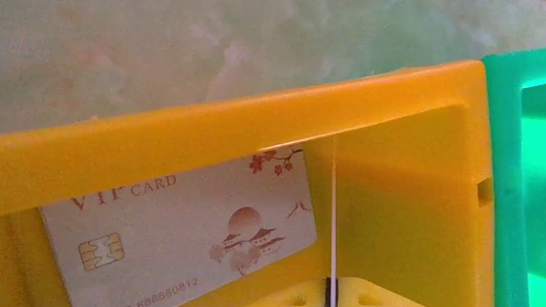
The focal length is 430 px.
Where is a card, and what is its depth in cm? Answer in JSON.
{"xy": [142, 248], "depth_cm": 13.5}
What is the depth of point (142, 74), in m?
0.136
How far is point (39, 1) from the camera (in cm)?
11.9
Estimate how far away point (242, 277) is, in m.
0.158
